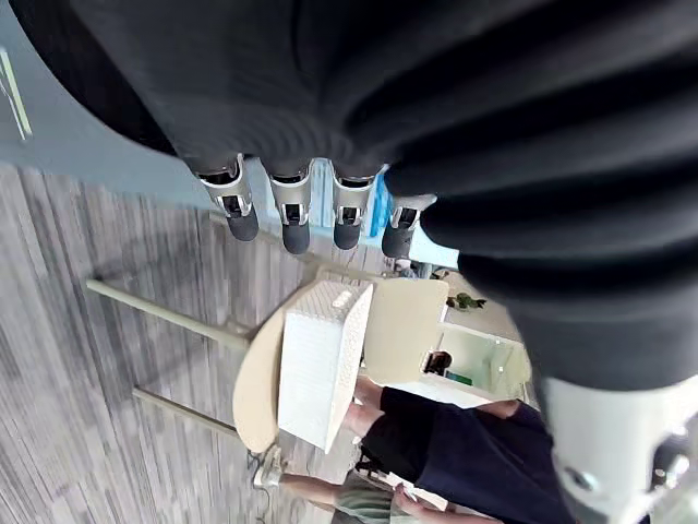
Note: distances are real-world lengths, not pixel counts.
> What's the as-the-crow-flies distance from pixel (237,144) to pixel (635,109)? Reply in plain English.
About 0.096 meters, straight-line.
> What is the distance between the camera and pixel (677,237)? Reply in plain English.
Its depth is about 0.065 meters.
> what is distance of pixel (237,144) to the camera
Reply in plain English.
Roughly 0.101 meters from the viewpoint.
> Determine whether pixel (343,138) is located at a distance greater than 0.2 meters from the camera.
no
> At what distance from the camera does pixel (551,319) appear? Reply in plain English.
Looks like 0.099 meters.
> Out of pixel (144,379) and pixel (635,109), which is closer in? Reply in plain English.
Pixel (635,109), I think.
> Camera distance of pixel (472,161)? Reply in plain English.
Looks like 0.064 meters.
